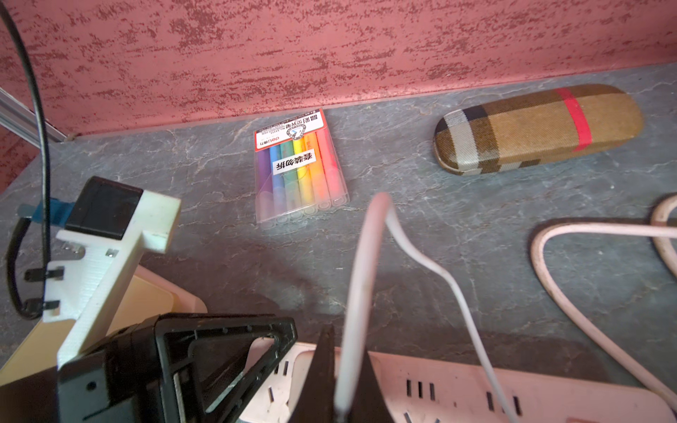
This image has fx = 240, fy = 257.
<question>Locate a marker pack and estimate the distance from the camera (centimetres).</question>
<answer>300,165, 26.5 cm</answer>
